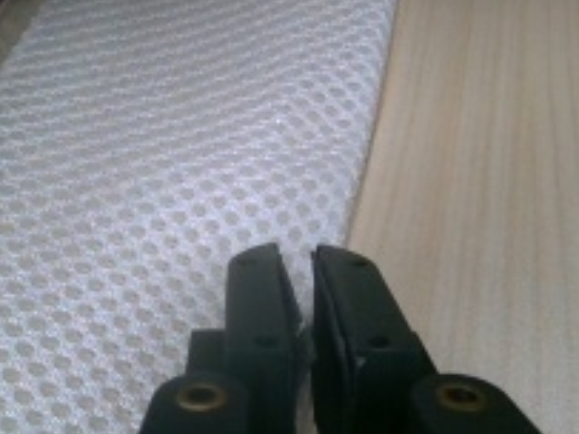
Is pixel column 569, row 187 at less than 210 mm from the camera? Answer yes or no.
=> yes
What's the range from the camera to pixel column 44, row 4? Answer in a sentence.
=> Measured from the camera, pixel column 44, row 4 is 154 mm away.
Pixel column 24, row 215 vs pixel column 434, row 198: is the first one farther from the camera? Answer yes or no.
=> no
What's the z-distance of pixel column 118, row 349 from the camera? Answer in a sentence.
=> The distance from the camera to pixel column 118, row 349 is 97 mm.
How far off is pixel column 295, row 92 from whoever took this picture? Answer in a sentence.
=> Looking through the camera, pixel column 295, row 92 is about 150 mm away.
